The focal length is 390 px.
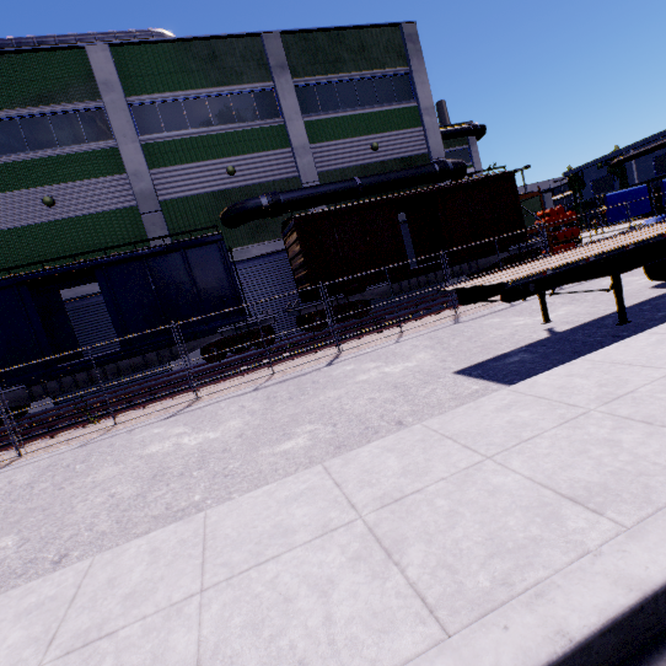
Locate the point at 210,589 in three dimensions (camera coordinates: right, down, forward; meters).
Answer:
(-0.86, 1.81, 2.76)

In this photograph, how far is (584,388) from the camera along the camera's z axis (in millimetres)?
4278

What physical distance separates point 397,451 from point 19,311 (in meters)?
14.5

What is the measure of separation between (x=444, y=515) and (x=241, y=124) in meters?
21.6

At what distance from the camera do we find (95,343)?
18737 millimetres

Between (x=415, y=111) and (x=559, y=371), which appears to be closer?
(x=559, y=371)

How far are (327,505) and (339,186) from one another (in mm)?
18809

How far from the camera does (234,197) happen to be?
2009 centimetres

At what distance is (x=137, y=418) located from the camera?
33.8 feet

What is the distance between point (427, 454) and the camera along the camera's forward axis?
382 cm

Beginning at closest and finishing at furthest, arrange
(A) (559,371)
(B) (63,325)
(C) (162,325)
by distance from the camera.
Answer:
1. (A) (559,371)
2. (C) (162,325)
3. (B) (63,325)

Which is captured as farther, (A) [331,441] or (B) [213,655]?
(A) [331,441]

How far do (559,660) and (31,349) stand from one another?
16191 millimetres

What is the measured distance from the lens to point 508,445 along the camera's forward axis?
140 inches

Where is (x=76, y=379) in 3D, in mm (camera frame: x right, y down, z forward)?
(-8909, 1622, 13952)

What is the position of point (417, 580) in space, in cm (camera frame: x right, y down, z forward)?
(51, 148, 231)

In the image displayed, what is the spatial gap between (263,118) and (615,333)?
19.3 m

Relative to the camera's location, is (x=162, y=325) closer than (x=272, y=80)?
Yes

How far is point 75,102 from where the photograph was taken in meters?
18.1

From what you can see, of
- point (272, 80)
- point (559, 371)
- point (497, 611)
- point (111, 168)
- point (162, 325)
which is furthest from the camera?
point (272, 80)

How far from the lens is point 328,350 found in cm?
1222

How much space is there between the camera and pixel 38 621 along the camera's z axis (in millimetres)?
2962

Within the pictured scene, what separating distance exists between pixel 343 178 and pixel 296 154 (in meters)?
2.78
